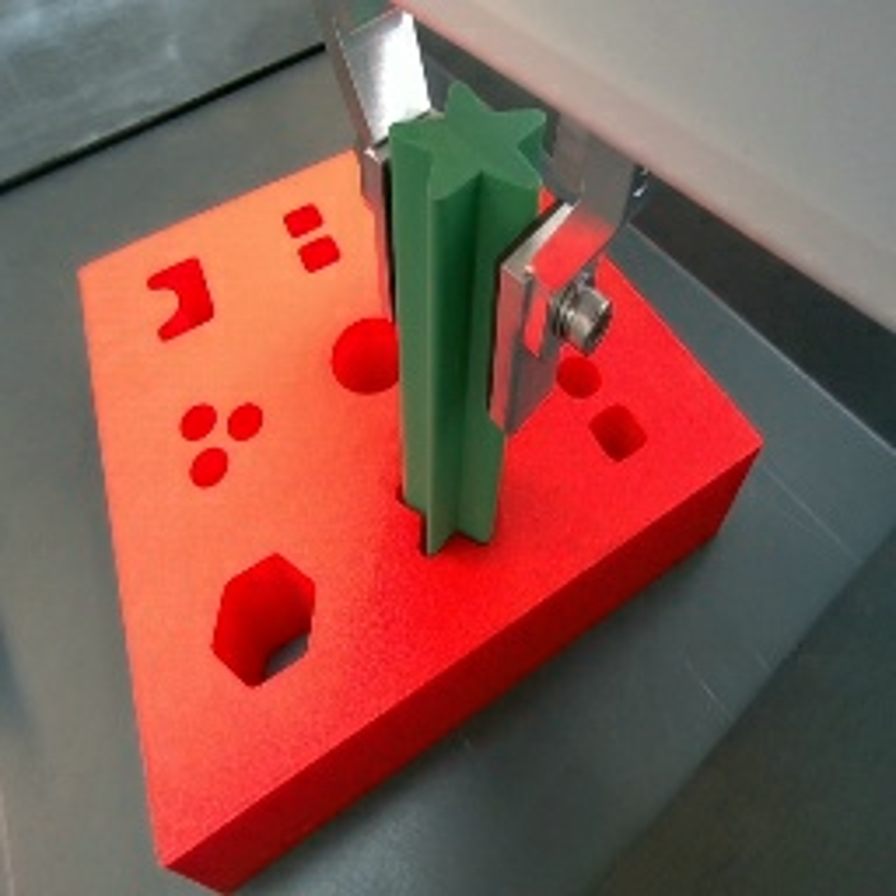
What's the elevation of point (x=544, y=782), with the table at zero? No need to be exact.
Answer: 0 inches
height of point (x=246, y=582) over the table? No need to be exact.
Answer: 2 inches
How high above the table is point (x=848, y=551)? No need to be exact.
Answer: 0 inches
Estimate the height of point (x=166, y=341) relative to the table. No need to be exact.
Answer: 2 inches
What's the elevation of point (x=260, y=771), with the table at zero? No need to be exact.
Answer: 2 inches
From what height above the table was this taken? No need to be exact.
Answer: 9 inches
